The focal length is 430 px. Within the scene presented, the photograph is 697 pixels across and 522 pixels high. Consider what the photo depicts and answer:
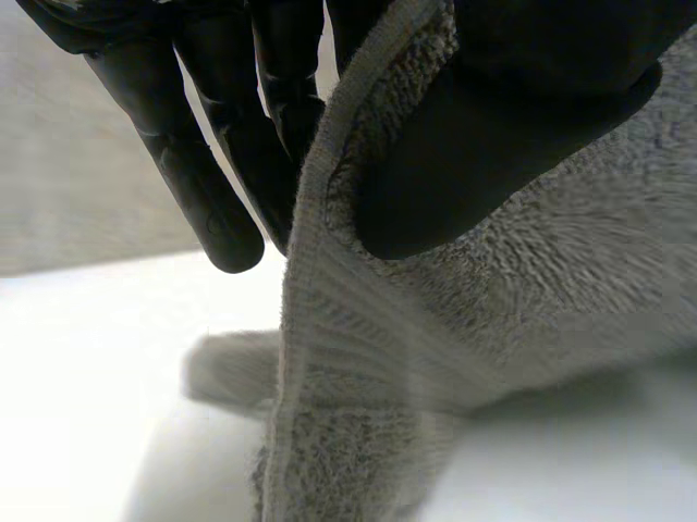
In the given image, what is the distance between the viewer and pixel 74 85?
0.561 metres

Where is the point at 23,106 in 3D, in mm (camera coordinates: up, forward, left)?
(208, 554, 427)

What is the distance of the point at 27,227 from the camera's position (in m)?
0.592

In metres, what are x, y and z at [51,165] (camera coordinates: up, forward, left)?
(0.135, 0.579, 0.407)

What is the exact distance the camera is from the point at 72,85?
56.0 centimetres

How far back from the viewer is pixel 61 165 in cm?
58.1

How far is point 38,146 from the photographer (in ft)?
1.869

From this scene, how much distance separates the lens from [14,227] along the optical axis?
1.932ft

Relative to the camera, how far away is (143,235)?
63.0 centimetres

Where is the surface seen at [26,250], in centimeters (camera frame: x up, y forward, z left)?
(2.0, 59.9, 45.7)

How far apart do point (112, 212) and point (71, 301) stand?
5.62 inches

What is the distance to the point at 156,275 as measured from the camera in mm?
594

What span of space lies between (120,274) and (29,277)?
127 mm

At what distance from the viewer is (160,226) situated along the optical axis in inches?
24.92
